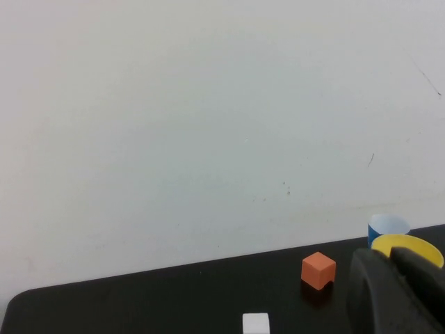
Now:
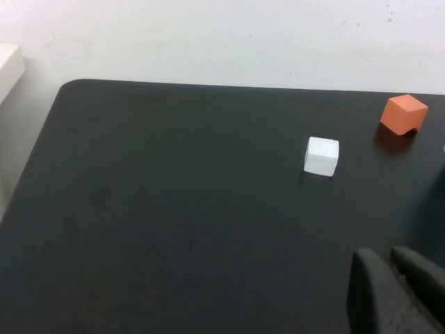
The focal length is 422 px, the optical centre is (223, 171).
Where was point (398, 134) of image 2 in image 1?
[318, 289]
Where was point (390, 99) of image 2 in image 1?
[304, 260]
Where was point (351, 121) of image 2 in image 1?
[277, 283]
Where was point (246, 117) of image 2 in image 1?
[185, 298]
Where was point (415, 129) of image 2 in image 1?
[331, 281]
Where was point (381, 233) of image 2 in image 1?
out of view
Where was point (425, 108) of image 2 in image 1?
[334, 263]
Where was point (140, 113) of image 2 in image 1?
[87, 317]
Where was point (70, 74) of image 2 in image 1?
[17, 286]
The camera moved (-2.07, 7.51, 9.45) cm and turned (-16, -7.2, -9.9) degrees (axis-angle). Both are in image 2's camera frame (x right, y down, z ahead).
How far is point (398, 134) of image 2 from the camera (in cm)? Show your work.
In image 1: (318, 289)
Lens distortion: small
Without the rotation = (318, 289) rotated by (16, 7.2, 9.9) degrees = (358, 189)
Disparity in y = 189 - 134 = 55 px
Pixels from centre = 189 - 171 = 18 px
Depth = (focal length · move down - pixels from centre · move ahead) / disparity = (422 · 7.51 - 18 · 9.45) / 55 = (3169.22 - 170.1) / 55 = 2999.12 / 55 = 54.5 cm
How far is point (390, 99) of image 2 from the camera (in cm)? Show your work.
In image 1: (304, 260)
Lens distortion: small
Without the rotation = (304, 260) rotated by (16, 7.2, 9.9) degrees = (351, 159)
Disparity in y = 159 - 99 = 60 px
Pixels from centre = 159 - 171 = -12 px
Depth = (focal length · move down - pixels from centre · move ahead) / disparity = (422 · 7.51 - (-12) · 9.45) / 60 = (3169.22 - (-113.4)) / 60 = 3282.62 / 60 = 54.7 cm
